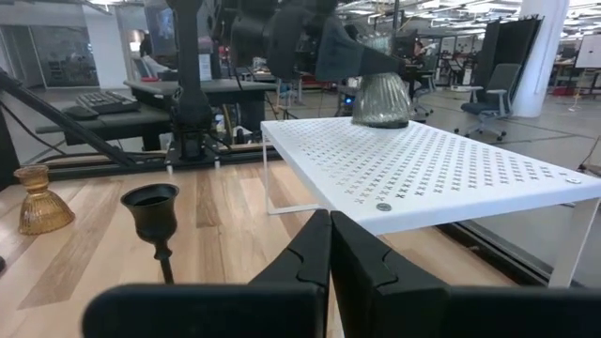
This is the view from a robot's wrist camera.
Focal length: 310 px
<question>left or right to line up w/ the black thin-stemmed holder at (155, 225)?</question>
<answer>left</answer>
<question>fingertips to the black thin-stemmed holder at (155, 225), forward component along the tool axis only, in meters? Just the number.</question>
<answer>0.063</answer>
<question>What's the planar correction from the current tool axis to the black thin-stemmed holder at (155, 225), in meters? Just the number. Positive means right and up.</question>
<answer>(-0.098, -0.039)</answer>
